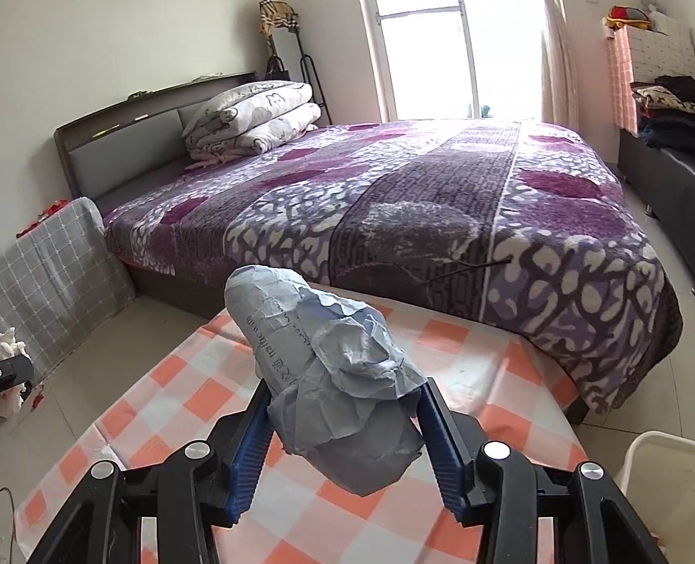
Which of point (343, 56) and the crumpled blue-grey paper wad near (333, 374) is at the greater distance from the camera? point (343, 56)
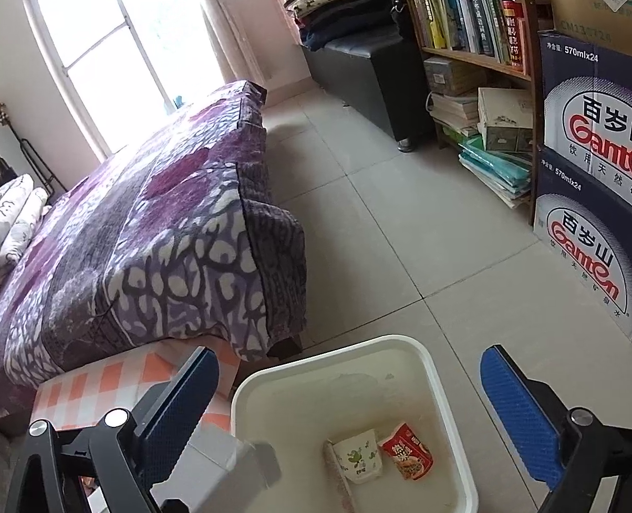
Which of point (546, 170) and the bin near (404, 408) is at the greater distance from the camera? point (546, 170)
